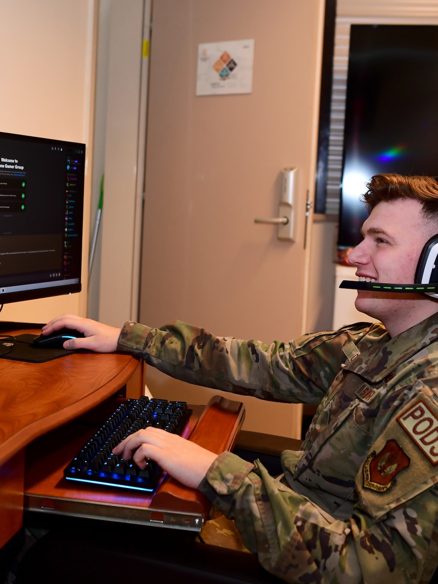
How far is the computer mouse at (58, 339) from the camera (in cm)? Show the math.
Endpoints: (34, 345), (81, 332)
Actual size ~ 11.1 cm
Size in the image = sqrt((81 - 34)**2 + (345 - 332)**2) = 49 px
Focal length ~ 610 px
Depth = focal length * actual size / size in the image = 610 * 11.1 / 49 = 138.2 cm
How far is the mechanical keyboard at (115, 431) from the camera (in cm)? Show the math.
Endpoints: (65, 477), (191, 409)
Actual size ~ 24.3 cm
Size in the image = sqrt((191 - 65)**2 + (477 - 409)**2) = 143 px
Depth = focal length * actual size / size in the image = 610 * 24.3 / 143 = 103.7 cm
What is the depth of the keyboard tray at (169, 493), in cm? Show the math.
Endpoints: (25, 482), (211, 504)
Actual size ~ 27.9 cm
Size in the image = sqrt((211 - 25)**2 + (504 - 482)**2) = 187 px
Depth = focal length * actual size / size in the image = 610 * 27.9 / 187 = 91.0 cm
